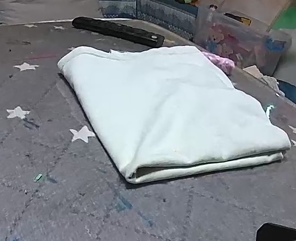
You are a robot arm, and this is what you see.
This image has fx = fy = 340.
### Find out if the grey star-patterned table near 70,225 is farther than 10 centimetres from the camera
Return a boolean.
True

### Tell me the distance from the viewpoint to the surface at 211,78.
38.0 centimetres or so.

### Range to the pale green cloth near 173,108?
That's 31.3 centimetres.

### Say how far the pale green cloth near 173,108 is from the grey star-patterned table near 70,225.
About 15.8 centimetres.

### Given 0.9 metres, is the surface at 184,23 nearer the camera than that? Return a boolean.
False

